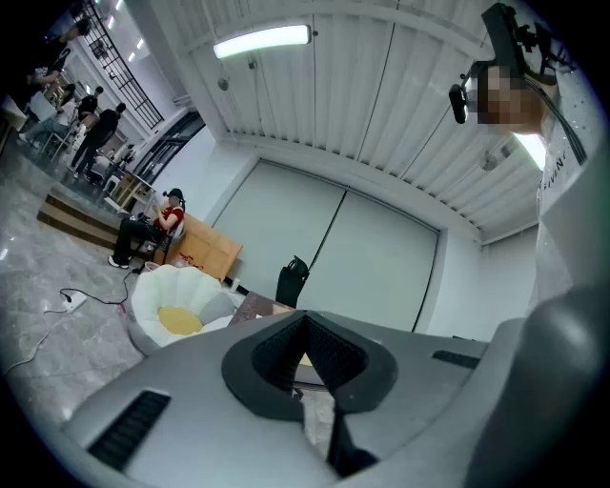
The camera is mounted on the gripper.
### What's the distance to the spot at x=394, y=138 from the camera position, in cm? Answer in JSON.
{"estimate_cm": 129.8}

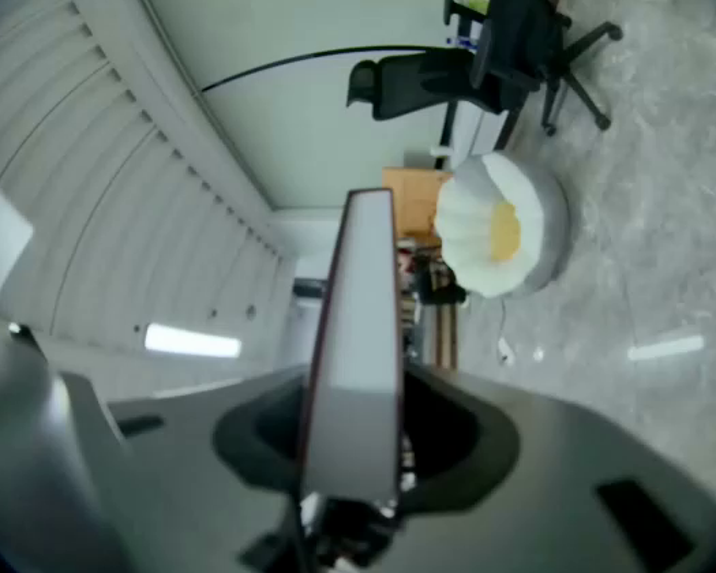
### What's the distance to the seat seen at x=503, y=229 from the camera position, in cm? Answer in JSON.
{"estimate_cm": 93.6}

